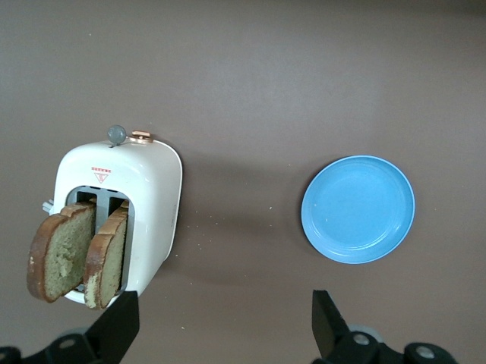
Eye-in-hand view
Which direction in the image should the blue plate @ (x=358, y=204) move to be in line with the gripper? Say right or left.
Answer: Left
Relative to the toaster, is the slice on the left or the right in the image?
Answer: Left
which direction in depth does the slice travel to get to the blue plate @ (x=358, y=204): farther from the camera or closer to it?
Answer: Farther
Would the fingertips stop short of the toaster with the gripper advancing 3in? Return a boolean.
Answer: True
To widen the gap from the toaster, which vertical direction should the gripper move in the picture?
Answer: Down
